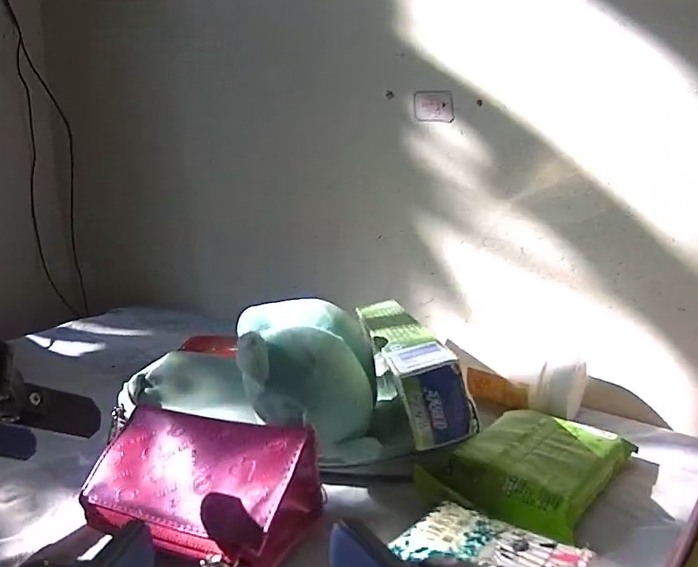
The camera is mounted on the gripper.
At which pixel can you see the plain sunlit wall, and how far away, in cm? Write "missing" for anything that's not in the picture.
<237, 88>, 53.8 cm
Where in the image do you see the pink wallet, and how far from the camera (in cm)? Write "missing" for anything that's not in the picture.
<205, 478>, 23.4 cm
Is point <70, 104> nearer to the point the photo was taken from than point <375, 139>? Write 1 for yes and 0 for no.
0
